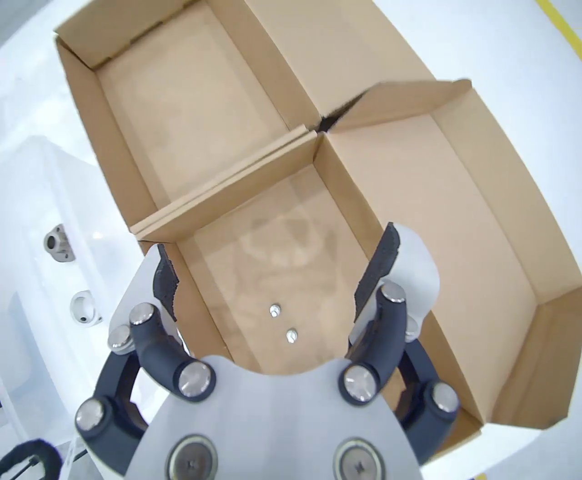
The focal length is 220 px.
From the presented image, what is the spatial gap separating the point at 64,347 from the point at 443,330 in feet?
1.527

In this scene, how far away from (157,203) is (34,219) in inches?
8.18

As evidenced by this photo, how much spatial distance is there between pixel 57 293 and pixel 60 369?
0.356 feet

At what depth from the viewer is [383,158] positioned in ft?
0.709

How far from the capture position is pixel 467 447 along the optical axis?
23.1 cm

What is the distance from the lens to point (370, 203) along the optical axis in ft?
0.642

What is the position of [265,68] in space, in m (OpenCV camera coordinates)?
(-0.018, -0.194, 0.254)

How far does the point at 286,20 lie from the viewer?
233 millimetres

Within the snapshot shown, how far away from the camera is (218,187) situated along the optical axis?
0.695 ft

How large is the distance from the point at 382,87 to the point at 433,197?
126mm

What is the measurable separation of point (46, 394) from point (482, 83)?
2.716 feet

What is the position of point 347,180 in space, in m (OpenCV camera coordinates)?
(0.064, -0.050, 0.210)

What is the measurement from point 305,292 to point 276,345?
72 millimetres

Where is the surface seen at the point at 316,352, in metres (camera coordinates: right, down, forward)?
(0.042, 0.141, 0.254)

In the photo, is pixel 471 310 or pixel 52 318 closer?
pixel 471 310

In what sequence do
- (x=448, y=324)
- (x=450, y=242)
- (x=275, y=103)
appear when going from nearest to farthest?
(x=448, y=324) < (x=450, y=242) < (x=275, y=103)

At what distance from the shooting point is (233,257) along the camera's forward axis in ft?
0.893

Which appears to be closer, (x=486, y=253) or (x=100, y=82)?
(x=486, y=253)

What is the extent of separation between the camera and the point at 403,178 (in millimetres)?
218

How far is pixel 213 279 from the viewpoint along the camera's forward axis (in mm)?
272

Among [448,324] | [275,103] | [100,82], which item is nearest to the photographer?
[448,324]

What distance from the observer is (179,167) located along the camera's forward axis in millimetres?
286

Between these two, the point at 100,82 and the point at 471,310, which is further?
the point at 100,82
